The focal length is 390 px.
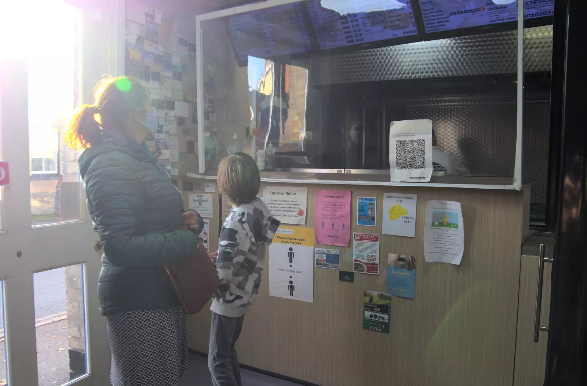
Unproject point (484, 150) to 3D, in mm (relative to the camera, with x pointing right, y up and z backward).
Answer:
(985, 217, -2006)

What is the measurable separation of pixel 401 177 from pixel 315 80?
38.6 inches

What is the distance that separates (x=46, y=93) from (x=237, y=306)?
1284mm

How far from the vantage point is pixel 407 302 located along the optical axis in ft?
5.85

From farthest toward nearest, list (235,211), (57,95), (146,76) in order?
1. (146,76)
2. (57,95)
3. (235,211)

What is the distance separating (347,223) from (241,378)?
104 cm

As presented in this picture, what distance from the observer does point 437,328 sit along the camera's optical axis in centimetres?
171

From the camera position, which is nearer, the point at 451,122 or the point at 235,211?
the point at 235,211

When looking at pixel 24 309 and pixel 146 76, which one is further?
pixel 146 76

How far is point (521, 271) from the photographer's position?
1.54m

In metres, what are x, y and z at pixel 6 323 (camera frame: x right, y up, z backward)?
(-1.17, -0.53, -1.58)

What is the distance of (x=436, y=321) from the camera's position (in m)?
1.71

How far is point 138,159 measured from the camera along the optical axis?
1.18 m

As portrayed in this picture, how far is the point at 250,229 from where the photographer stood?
149cm

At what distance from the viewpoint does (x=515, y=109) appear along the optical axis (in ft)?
5.43

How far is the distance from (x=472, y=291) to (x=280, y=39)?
1769 millimetres

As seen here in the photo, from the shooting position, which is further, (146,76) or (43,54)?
(146,76)

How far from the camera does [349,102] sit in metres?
2.39

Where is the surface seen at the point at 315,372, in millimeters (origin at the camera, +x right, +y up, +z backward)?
(115, -931, -2018)

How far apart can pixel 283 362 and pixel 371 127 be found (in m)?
1.41

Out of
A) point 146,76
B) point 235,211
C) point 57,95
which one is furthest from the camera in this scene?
point 146,76

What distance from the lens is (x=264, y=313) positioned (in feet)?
7.04

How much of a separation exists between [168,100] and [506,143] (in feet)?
6.02
